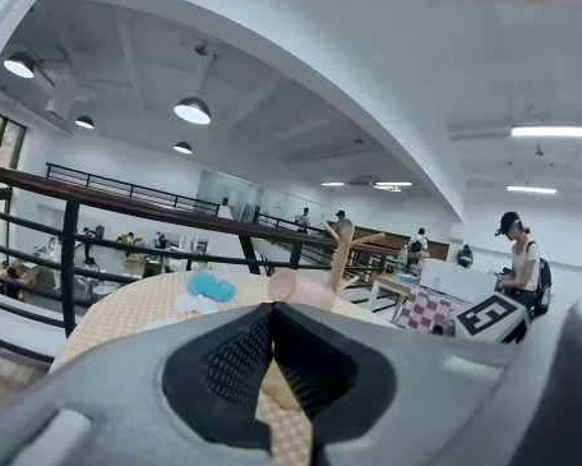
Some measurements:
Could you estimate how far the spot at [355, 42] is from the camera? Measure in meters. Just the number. 1.35
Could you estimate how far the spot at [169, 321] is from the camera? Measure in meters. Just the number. 0.42
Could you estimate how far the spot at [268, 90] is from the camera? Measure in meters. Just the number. 3.33
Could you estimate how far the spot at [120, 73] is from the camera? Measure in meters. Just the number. 2.45
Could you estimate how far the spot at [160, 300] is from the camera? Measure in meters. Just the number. 0.49
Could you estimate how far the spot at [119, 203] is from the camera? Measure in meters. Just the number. 0.71
